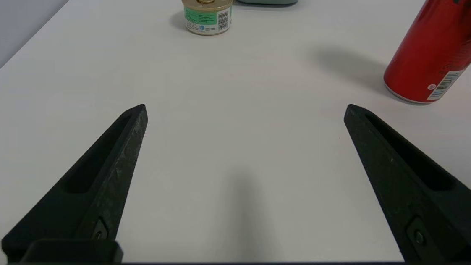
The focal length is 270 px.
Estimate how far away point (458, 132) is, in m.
0.24
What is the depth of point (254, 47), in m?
0.33
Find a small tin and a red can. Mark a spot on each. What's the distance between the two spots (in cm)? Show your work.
Small tin: at (208, 11), depth ≈ 32.2 cm
Red can: at (443, 37), depth ≈ 22.0 cm
Gap in the image plane ≈ 20.8 cm
Depth gap = 32.2 − 22.0 = 10.2 cm
Total distance = √(gap in the image plane² + depth gap²) = √(20.8² + 10.2²) = 23.2 cm
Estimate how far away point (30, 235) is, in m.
0.06
